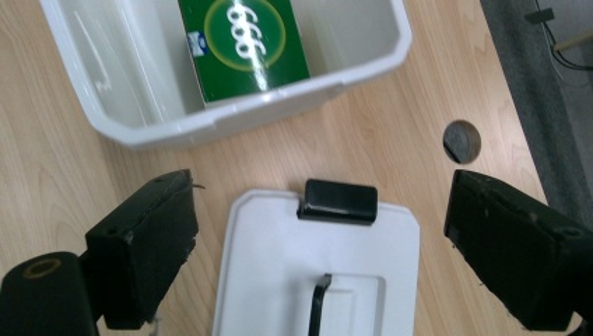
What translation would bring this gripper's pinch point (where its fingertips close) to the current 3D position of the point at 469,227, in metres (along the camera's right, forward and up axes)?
(0.039, -0.029, -0.010)

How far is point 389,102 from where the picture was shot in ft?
1.03

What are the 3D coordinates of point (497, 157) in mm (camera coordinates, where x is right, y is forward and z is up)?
(225, 338, 11)

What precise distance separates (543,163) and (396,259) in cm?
116.1

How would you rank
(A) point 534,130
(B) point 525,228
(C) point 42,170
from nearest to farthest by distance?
1. (B) point 525,228
2. (C) point 42,170
3. (A) point 534,130

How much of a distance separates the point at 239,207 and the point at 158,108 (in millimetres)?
111

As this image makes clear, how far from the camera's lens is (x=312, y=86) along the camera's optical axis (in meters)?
0.16

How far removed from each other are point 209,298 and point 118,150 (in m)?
0.15

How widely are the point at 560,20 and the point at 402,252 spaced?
4.693 feet

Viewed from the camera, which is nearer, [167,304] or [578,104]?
[167,304]

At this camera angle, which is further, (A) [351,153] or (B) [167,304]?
(A) [351,153]

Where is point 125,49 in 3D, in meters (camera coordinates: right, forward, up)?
(-0.143, 0.253, 0.099)

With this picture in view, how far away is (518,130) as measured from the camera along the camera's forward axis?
346mm

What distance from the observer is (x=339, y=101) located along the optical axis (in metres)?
0.30

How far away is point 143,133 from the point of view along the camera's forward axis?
0.445 ft

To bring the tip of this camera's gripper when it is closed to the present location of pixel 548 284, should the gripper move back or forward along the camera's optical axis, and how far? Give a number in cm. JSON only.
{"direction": "back", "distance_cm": 5.2}

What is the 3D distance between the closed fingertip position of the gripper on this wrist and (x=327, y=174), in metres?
0.18

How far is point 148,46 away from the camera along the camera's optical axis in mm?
264

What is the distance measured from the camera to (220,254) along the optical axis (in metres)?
0.27

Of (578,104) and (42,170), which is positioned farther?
(578,104)

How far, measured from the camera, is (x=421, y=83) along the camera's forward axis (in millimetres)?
323

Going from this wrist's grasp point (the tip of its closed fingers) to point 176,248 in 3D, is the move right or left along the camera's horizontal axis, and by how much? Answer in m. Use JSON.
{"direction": "left", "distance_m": 0.041}

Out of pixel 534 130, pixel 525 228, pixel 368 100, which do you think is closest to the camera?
pixel 525 228

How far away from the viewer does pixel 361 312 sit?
0.29m

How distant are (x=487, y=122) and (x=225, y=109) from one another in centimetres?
31.5

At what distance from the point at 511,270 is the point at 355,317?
0.25m

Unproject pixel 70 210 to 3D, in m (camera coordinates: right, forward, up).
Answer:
(-0.183, 0.245, -0.035)
